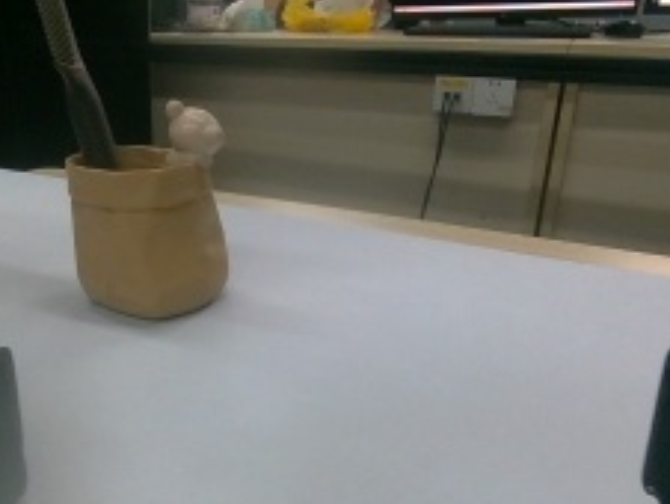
Input: Which is shorter in length in real life, the small beige figurine or the small tan pouch-like cup?
Output: The small beige figurine.
Input: Is the small beige figurine down or up from the small tan pouch-like cup, going by the image?
Output: Up.
